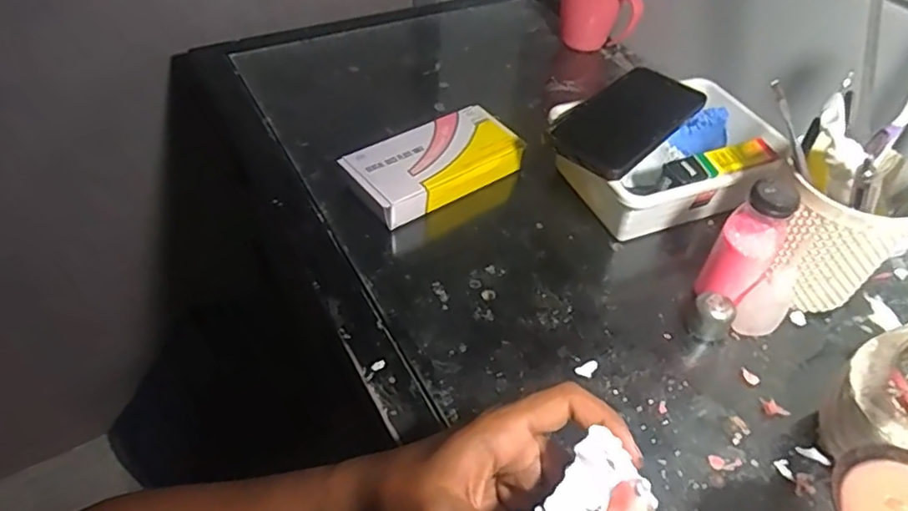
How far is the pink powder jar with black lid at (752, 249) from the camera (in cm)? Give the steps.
Edges: (780, 179), (722, 296)
True size ≈ 9.5 cm
Apparent size = √((780 − 722)² + (296 − 179)²) = 131 px
Focal length ≈ 610 px
Depth = focal length × true size ÷ apparent size = 610 × 9.5 ÷ 131 = 44.2 cm
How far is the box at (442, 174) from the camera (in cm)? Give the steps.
Edges: (359, 196), (508, 127)
True size ≈ 15.3 cm
Apparent size = √((508 − 359)² + (196 − 127)²) = 164 px
Depth = focal length × true size ÷ apparent size = 610 × 15.3 ÷ 164 = 56.9 cm
